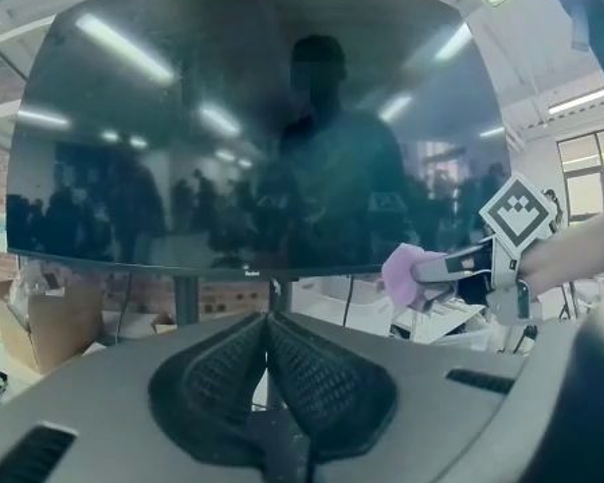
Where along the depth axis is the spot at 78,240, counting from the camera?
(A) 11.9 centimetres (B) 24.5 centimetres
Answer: B
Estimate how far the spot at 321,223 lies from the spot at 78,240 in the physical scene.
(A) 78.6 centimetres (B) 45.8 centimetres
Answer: B
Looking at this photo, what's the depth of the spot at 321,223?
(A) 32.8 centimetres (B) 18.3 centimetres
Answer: A
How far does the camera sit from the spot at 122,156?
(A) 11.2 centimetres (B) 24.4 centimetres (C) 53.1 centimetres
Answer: B
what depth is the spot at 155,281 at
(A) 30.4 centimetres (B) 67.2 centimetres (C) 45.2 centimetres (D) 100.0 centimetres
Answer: D
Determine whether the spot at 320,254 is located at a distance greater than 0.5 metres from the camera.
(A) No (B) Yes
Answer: A
